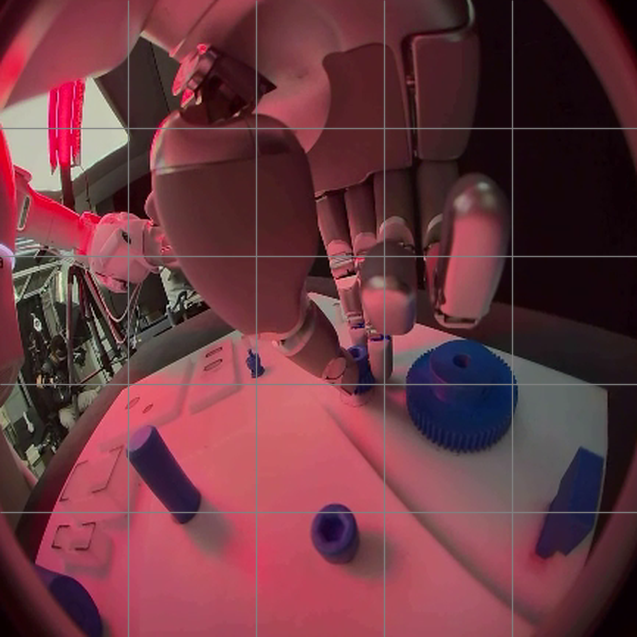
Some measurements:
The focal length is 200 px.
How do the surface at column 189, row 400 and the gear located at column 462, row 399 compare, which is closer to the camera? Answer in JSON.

{"value": "gear located at column 462, row 399"}

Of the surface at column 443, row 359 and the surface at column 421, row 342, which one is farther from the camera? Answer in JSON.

{"value": "surface at column 421, row 342"}

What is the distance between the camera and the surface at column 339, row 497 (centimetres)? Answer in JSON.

{"value_cm": 6.4}

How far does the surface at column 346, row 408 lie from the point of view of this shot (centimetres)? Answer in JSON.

{"value_cm": 11.7}

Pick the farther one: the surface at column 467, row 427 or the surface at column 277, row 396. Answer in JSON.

{"value": "surface at column 277, row 396"}

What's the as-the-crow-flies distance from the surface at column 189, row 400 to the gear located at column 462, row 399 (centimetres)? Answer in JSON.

{"value_cm": 20.7}

